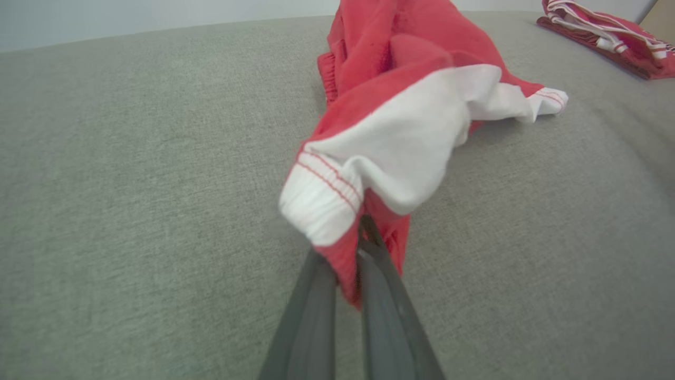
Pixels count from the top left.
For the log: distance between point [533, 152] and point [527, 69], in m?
0.133
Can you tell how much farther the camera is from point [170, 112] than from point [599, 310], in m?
0.046
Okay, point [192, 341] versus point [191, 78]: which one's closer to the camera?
point [192, 341]
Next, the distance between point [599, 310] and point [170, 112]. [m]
0.272
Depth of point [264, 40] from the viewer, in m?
0.248
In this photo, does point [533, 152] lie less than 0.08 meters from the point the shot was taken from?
no
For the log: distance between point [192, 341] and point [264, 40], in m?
0.262
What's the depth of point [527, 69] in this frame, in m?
0.248
